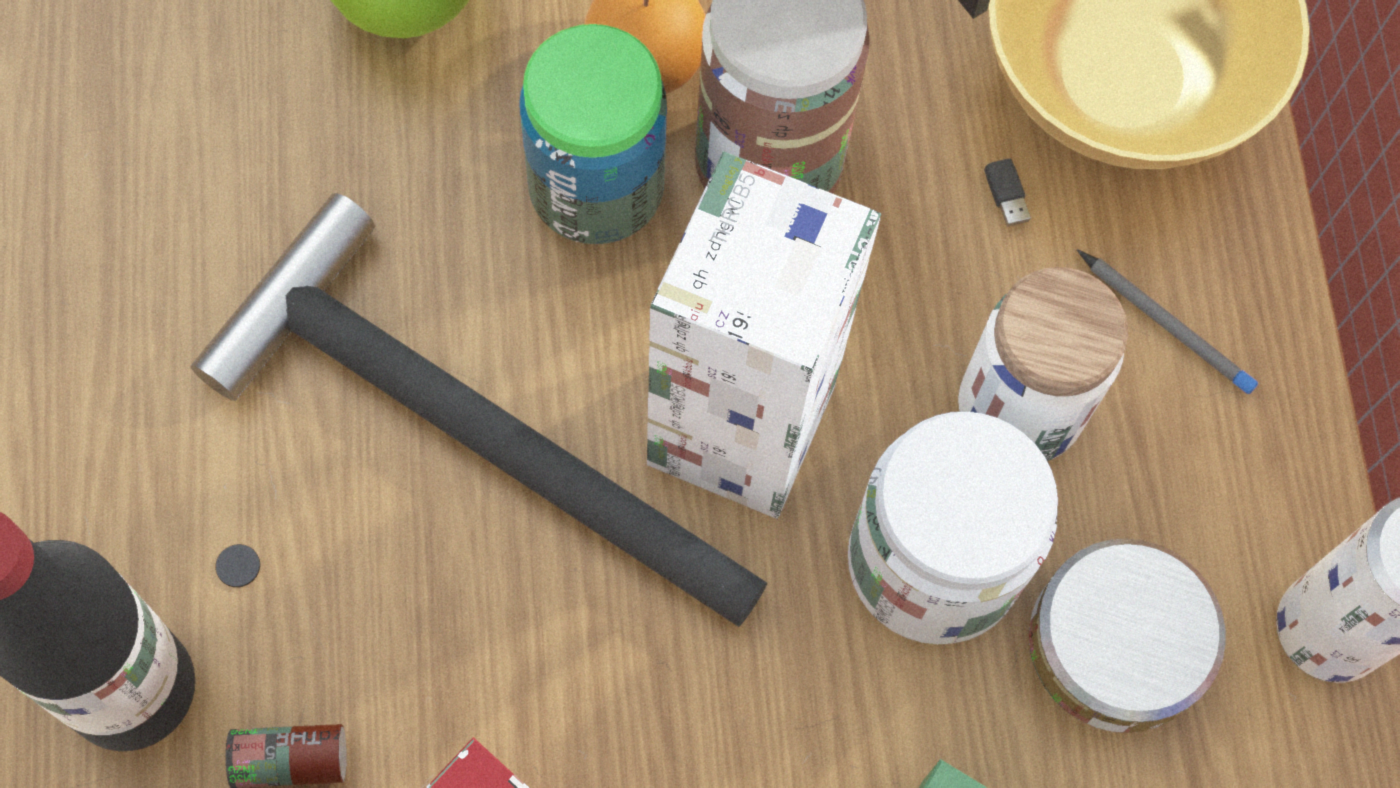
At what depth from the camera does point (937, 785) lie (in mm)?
871

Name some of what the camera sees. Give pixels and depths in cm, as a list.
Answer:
- can [1126, 635]: 92.0 cm

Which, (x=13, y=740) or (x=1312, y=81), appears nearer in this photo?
(x=13, y=740)

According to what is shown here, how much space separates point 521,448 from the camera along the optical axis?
952 mm

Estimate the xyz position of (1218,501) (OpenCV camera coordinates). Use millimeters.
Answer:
(250, 52, 980)

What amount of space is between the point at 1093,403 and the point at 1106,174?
0.175 m

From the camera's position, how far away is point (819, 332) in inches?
31.03

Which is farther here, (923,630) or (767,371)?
(923,630)

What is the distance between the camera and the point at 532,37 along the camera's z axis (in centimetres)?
105.6

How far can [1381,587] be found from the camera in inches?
32.78

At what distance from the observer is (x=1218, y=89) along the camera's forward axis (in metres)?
1.045

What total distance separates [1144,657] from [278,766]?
389 mm

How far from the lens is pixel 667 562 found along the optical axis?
938 mm

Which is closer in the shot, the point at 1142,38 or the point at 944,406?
the point at 944,406

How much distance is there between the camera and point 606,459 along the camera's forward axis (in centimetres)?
97.8

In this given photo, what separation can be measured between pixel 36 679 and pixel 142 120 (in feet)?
1.147

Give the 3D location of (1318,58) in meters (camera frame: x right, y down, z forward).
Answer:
(0.509, -0.276, 1.675)

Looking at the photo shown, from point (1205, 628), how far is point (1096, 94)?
0.956 feet
